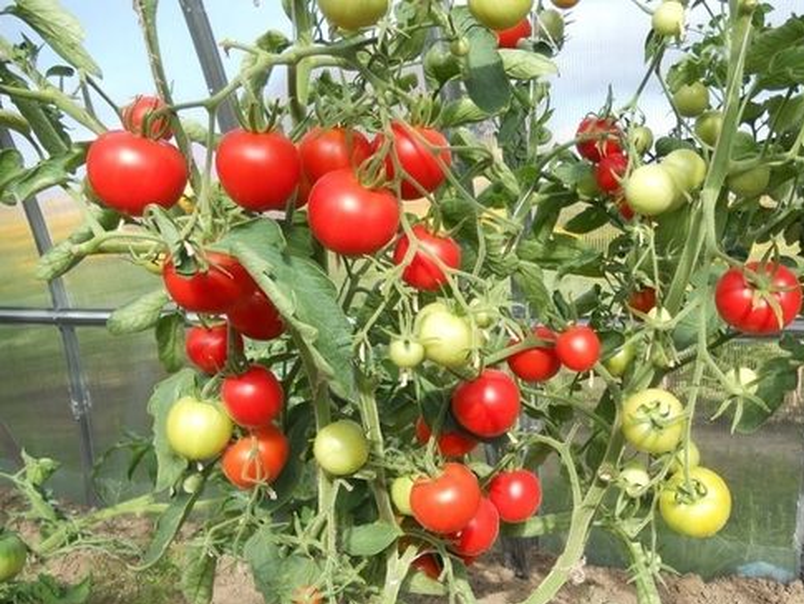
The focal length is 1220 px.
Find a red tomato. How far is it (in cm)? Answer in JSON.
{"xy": [135, 171], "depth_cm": 85.1}
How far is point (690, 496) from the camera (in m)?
1.169
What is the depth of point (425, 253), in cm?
94.5
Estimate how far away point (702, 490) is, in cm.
117.3
